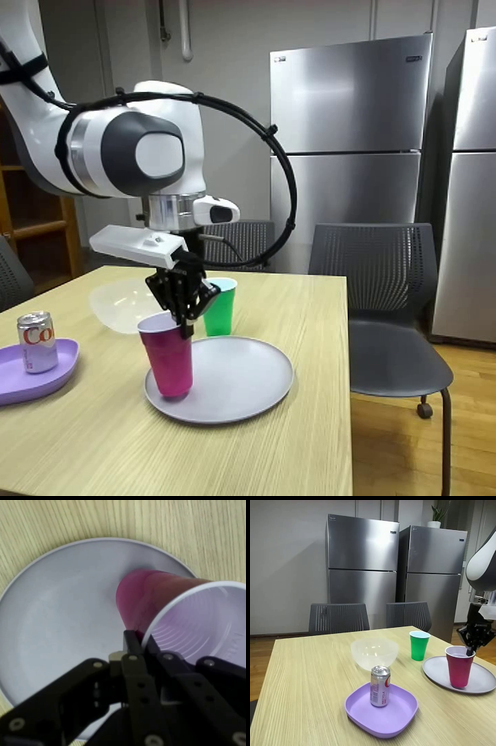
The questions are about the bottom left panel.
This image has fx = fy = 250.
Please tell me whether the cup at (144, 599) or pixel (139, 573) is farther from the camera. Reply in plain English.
Comparing how far the cup at (144, 599) and pixel (139, 573) are from the camera, the farther is pixel (139, 573).
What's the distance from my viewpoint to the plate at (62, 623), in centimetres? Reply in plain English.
Relative to the camera, the plate at (62, 623) sits at a depth of 27 cm.
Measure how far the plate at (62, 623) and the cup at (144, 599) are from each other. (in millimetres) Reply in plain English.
The segment joining the plate at (62, 623) and the cup at (144, 599) has a length of 126 mm.
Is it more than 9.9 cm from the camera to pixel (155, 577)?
yes
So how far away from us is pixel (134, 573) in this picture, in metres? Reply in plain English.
Seen from the camera, pixel (134, 573) lies at a depth of 0.25 m.
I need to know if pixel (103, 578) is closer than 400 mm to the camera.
yes
